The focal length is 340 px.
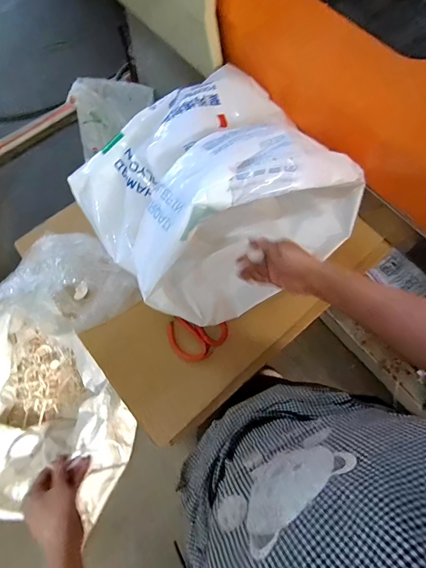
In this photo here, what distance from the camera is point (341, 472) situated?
275 millimetres

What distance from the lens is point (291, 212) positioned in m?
0.668

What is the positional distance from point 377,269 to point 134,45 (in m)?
1.118

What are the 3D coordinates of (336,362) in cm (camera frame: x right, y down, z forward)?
(44.6, 27.9, 133.0)

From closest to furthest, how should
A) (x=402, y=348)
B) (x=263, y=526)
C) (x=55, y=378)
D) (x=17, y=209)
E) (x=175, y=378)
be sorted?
(x=263, y=526) → (x=402, y=348) → (x=175, y=378) → (x=55, y=378) → (x=17, y=209)

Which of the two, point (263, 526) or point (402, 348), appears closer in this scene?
point (263, 526)

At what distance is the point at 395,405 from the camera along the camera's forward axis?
1.255 meters

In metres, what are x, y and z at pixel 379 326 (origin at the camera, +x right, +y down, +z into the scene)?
(0.202, 0.049, 0.446)

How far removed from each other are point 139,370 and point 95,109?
91.0 cm

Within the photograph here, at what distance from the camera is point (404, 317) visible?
0.425 metres

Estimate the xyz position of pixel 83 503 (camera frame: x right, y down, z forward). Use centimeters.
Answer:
(-41.8, 69.5, 114.7)

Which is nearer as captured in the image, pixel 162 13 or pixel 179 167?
pixel 179 167

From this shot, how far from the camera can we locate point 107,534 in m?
1.130

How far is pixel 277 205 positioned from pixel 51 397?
1.009 meters

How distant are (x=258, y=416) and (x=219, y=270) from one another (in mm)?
249

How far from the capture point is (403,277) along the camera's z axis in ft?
3.629

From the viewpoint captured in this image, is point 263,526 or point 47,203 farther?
point 47,203

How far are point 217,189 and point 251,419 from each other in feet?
0.997

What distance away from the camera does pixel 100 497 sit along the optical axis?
115.1 cm

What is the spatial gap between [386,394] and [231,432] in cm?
100.1

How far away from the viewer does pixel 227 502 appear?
0.329 meters

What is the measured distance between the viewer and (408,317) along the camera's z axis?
1.386 feet

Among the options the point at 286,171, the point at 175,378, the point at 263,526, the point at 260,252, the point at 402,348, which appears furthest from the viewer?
the point at 175,378
